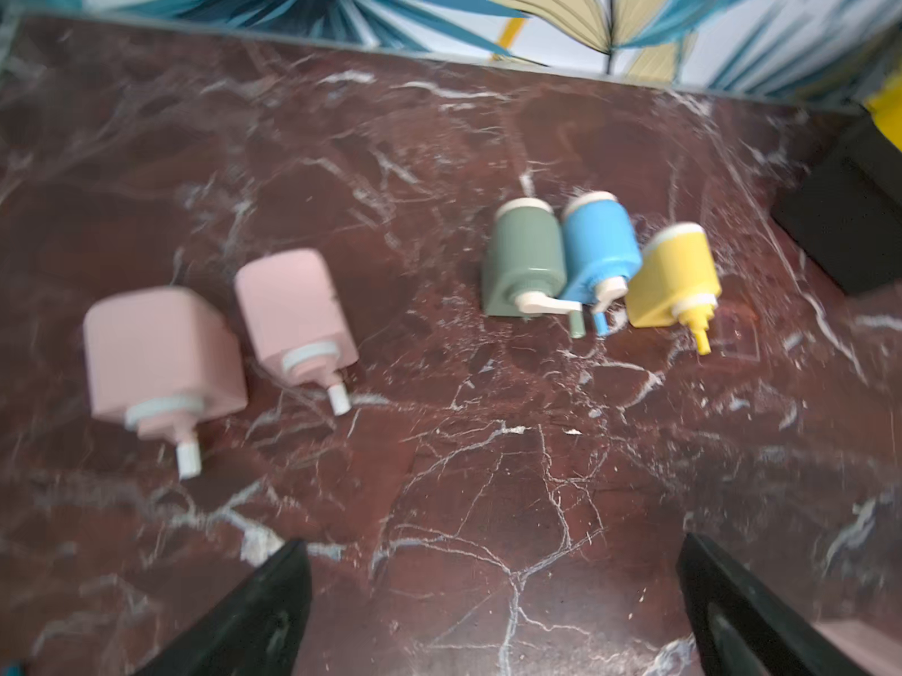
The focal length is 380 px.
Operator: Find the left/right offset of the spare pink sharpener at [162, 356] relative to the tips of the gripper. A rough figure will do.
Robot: 19 cm to the left
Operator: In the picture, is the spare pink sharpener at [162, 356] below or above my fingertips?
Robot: above
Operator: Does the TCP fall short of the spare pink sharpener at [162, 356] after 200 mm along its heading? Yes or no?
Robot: no
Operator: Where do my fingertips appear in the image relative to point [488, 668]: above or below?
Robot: above
